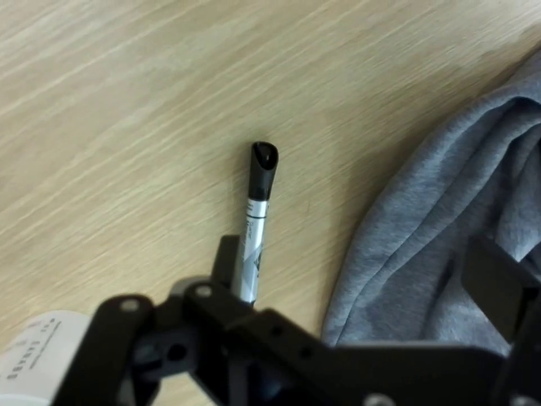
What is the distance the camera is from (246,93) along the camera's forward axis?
0.287m

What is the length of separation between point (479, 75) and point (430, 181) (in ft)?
0.305

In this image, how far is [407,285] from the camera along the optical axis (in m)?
0.349

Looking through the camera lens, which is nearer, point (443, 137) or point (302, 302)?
point (443, 137)

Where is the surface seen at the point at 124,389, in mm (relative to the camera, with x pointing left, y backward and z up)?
(29, -83, -37)

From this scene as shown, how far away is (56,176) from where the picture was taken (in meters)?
0.285

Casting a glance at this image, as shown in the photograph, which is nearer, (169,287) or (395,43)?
(395,43)

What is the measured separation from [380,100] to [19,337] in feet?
0.999

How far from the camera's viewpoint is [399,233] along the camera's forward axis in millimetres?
317

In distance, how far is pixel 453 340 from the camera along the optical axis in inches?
13.32

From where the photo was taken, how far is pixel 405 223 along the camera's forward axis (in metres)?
0.313

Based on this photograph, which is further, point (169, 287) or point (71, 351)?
point (169, 287)

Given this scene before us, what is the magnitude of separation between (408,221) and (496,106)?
0.101m

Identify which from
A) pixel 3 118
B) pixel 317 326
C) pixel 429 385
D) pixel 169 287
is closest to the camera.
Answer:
pixel 429 385

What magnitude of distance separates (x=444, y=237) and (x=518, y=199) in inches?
2.45

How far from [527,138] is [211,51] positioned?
0.722 feet

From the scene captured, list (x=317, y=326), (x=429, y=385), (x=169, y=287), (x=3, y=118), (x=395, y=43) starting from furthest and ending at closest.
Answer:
(x=317, y=326)
(x=169, y=287)
(x=395, y=43)
(x=3, y=118)
(x=429, y=385)

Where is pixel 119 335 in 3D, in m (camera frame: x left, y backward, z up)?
(0.035, -0.096, -0.031)

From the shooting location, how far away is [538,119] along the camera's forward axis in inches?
9.96

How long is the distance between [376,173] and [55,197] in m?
0.236

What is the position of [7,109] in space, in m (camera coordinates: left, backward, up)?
(0.168, -0.267, 0.060)

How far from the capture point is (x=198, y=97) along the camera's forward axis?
283mm

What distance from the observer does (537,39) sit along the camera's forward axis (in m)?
0.310
